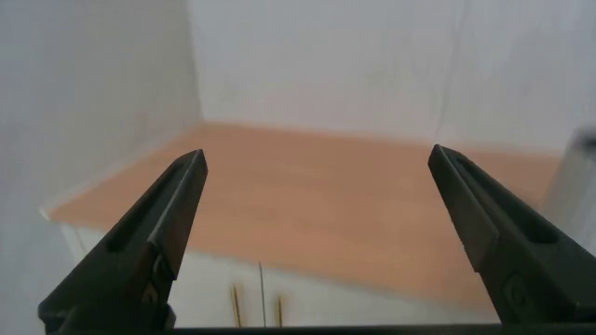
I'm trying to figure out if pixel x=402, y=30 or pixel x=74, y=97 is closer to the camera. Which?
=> It looks like pixel x=74, y=97 is nearer.
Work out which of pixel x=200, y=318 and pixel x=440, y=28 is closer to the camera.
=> Pixel x=200, y=318.
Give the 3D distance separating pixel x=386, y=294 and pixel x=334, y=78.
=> About 65.0 cm, straight-line.
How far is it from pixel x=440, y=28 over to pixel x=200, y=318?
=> Around 90.3 cm, point to point.
